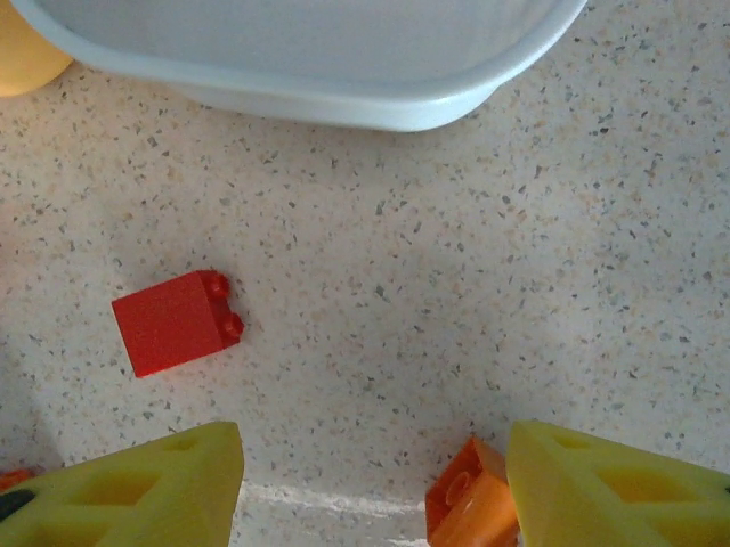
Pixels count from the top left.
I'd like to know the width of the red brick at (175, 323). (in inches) 1.6
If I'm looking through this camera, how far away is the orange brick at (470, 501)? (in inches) 5.6
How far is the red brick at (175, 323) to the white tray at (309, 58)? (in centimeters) 11.4
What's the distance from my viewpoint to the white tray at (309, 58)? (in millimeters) 172
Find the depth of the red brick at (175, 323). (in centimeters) 16.7
